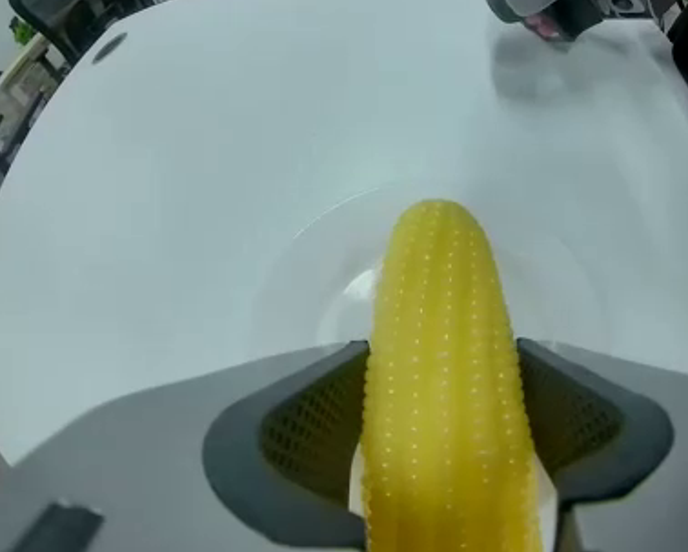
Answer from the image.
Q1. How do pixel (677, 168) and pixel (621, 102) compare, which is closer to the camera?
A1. Pixel (677, 168).

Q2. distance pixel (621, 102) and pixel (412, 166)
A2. 19.1 centimetres.

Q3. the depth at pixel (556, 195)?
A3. 11.6 centimetres.

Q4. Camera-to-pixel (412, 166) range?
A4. 14.0 centimetres.

